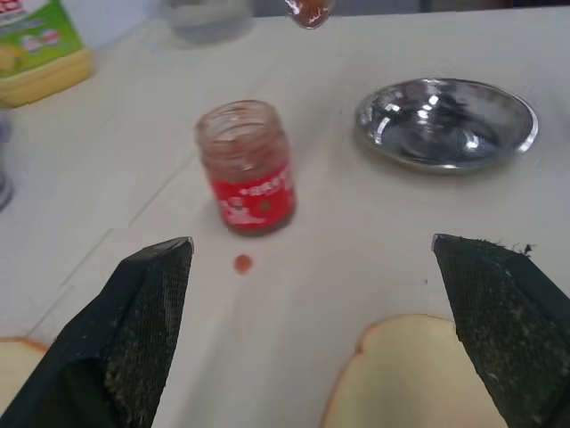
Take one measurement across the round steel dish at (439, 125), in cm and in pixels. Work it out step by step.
Actual size ≈ 13.6 cm
Endpoints: (356, 125), (538, 125)
Size in pixels = 538 - 356 = 182 px
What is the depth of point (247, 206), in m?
0.23
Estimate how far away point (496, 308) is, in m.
0.07
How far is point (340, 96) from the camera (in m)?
0.39
